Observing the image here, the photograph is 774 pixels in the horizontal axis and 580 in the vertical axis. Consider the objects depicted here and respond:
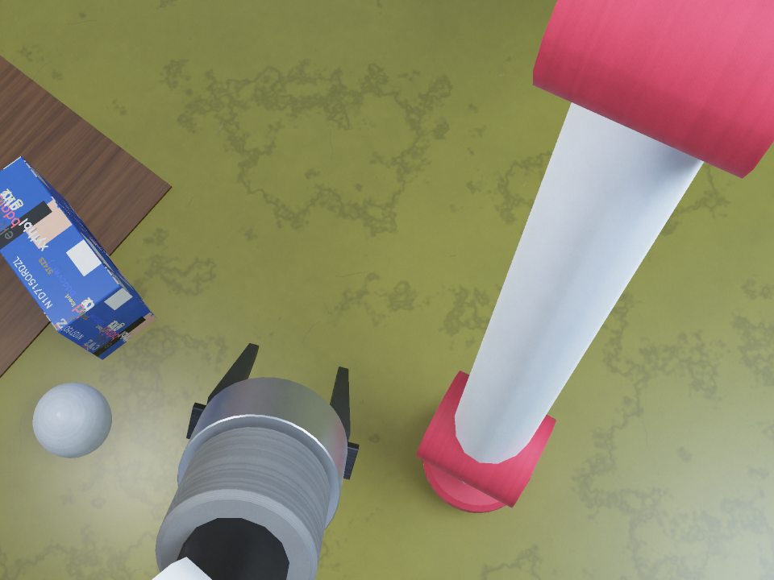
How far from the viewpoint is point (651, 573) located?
677 mm

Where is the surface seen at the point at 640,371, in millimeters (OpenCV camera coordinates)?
(197, 64, 719)

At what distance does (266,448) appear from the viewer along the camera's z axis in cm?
42.6

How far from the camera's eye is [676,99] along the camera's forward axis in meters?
0.250

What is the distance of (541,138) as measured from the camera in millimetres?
778

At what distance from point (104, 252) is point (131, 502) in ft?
0.650

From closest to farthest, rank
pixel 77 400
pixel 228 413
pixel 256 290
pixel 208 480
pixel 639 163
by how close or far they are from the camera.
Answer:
1. pixel 639 163
2. pixel 208 480
3. pixel 228 413
4. pixel 77 400
5. pixel 256 290

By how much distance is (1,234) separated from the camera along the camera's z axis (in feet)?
2.201

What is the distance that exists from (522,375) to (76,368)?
0.433m

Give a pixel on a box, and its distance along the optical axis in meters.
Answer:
(65,265), 0.662 meters

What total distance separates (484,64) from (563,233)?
497mm

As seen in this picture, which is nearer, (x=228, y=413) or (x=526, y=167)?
(x=228, y=413)

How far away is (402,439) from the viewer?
28.06 inches

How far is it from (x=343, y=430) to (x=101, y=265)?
0.267 metres

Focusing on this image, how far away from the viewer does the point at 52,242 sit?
667mm

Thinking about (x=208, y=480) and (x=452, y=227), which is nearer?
(x=208, y=480)

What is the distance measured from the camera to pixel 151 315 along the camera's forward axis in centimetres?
73.2

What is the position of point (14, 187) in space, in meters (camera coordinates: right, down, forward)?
(-0.274, -0.076, 0.681)
